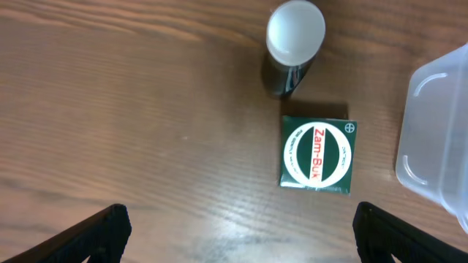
What up/down adjustment of the end effector, in its own frame, centers it on the white cap at (294, 33)? Roughly is fine. Use a full sentence.
Seen from the wrist camera, the white cap at (294, 33) sits off the gripper axis vertically, at 64 mm up.
My fingers vs the white cap at (294, 33): how far apart, left to right? Roughly is fine. Use a full sentence.
The horizontal offset in the image from the tool tip to the white cap at (294, 33) is 31 mm to the right.
whats the distance to the green Zam-Buk box at (316, 155) from the gripper fingers
Roughly is fine. Reply in plain English.
Straight-line range from the fingertips to the green Zam-Buk box at (316, 155): 127 mm.
What's the range from the camera to the white cap at (294, 33)? Roughly is fine. Use a full sentence.
The estimated depth of the white cap at (294, 33) from the camera is 123 mm.
